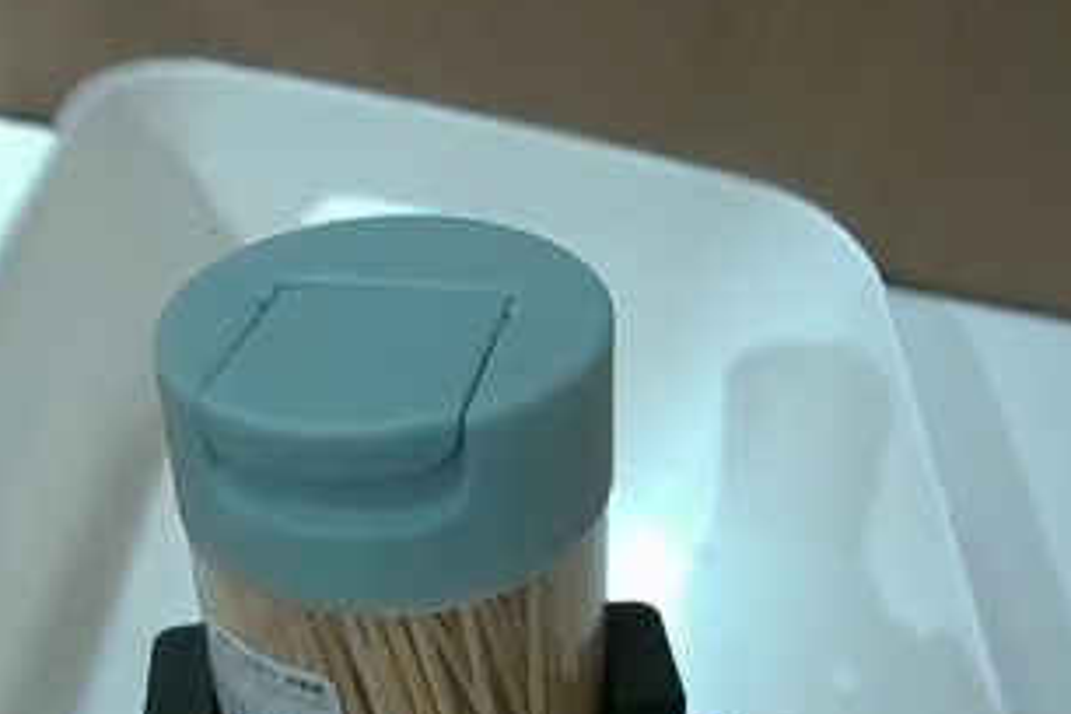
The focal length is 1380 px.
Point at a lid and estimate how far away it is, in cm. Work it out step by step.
Position in the image: (379, 383)
Edge pixels: (166, 414), (610, 414)
Size in pixels = 610 - 166 = 444 px
Physical size ≈ 4.1 cm
Distance from the camera = focal length × physical size / size in pixels = 1380 × 4.1 / 444 = 12.7 cm
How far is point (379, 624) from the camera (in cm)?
12.5
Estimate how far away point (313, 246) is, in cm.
14.5
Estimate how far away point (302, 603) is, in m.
0.125
